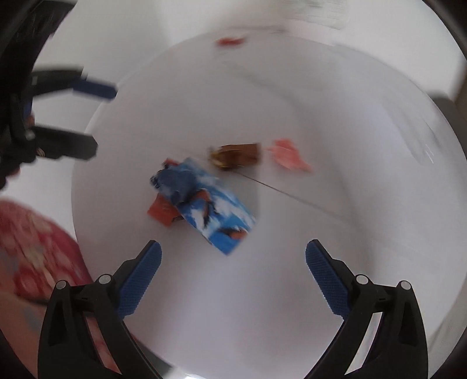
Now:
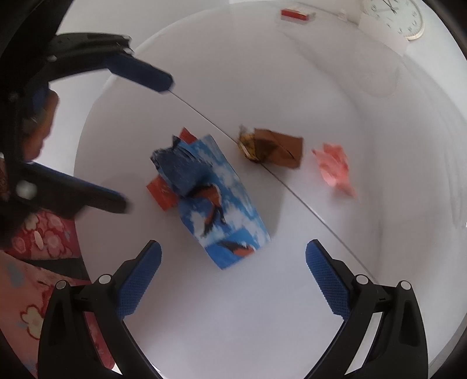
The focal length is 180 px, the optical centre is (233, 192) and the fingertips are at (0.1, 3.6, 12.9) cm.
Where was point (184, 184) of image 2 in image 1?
[182, 189]
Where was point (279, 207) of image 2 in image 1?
[256, 196]
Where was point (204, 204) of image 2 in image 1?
[199, 202]
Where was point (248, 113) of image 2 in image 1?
[210, 135]
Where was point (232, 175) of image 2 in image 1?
[213, 179]
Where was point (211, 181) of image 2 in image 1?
[200, 187]
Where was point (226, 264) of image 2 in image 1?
[228, 249]
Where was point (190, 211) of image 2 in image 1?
[190, 210]
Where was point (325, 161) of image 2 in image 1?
[280, 152]
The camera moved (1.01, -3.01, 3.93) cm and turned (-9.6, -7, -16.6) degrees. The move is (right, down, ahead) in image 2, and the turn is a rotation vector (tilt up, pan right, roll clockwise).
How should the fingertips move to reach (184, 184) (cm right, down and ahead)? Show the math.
In image 1: (182, 189)
Lens distortion: small
Without the rotation = (182, 189) rotated by (9.6, 7, 16.6) degrees = (211, 148)
Shift in y = 148 - 184 = -36 px
Pixels from centre = 148 - 192 = -44 px
Depth = (focal length * move down - pixels from centre * move ahead) / shift = (180 * (-3.01) - (-44) * 3.93) / (-36) = (-541.8 - (-172.92)) / (-36) = -368.88 / (-36) = 10.2 cm
Right of the camera = (x - centre x) * depth / focal length = (184 - 233) * 10.2 / 180 = -2.8 cm
Down from the camera = (y - centre y) * depth / focal length = (184 - 192) * 10.2 / 180 = -0.5 cm
From the fingertips = (right, down, depth) - fingertips = (-2.8, -0.5, 10.2) - (0.1, 3.6, 12.9) = (-2.9, -4.1, -2.7) cm
Between the fingers? no
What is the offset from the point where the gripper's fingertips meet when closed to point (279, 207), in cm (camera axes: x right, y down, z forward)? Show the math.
In image 1: (256, 196)
Lens distortion: small
Without the rotation = (256, 196) rotated by (9.6, 7, 16.6) degrees = (281, 176)
Shift in y = 176 - 207 = -31 px
Pixels from centre = 176 - 192 = -16 px
Depth = (focal length * move down - pixels from centre * move ahead) / shift = (180 * (-3.01) - (-16) * 3.93) / (-31) = (-541.8 - (-62.88)) / (-31) = -478.92 / (-31) = 15.4 cm
Right of the camera = (x - centre x) * depth / focal length = (279 - 233) * 15.4 / 180 = 3.9 cm
Down from the camera = (y - centre y) * depth / focal length = (207 - 192) * 15.4 / 180 = 1.3 cm
From the fingertips = (right, down, depth) - fingertips = (3.9, 1.3, 15.4) - (0.1, 3.6, 12.9) = (3.8, -2.3, 2.5) cm
Between the fingers? no
